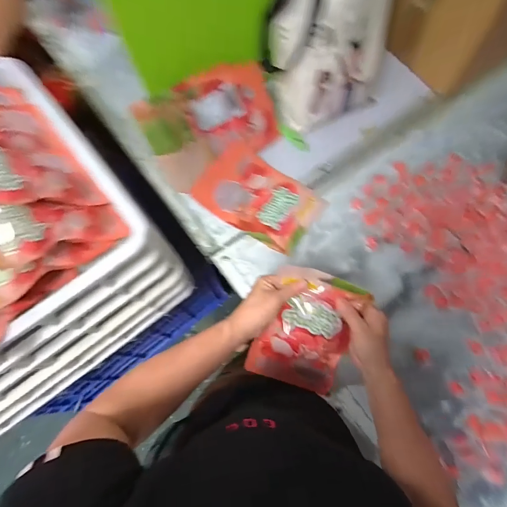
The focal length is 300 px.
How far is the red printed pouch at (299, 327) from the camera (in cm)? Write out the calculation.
Opposite edges: (330, 275), (284, 381)
Physical size ≈ 19.3 cm
Size in pixels = sqrt((330 - 284)^2 + (381 - 275)^2) = 116 px
Distance from the camera = focal length * physical size / size in pixels = 300 * 19.3 / 116 = 49.9 cm
